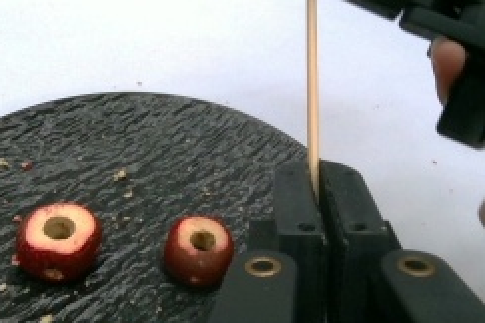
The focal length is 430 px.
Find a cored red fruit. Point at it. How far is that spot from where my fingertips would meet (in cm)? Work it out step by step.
Where the fingertips would meet: pixel (306, 202), depth ≈ 11.4 cm
Cored red fruit: pixel (58, 238), depth ≈ 17.0 cm
Ahead = object depth - fingertip depth = 17.0 - 11.4 = 5.6 cm
Right of the fingertips ≈ -9.3 cm
Down from the fingertips ≈ 1.8 cm
Straight-line distance = sqrt(ahead^2 + right^2 + down^2) = sqrt(5.6^2 + (-9.3)^2 + 1.8^2) = 11.0 cm
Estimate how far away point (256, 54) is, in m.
0.347
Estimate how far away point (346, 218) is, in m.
0.080
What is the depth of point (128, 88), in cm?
27.7
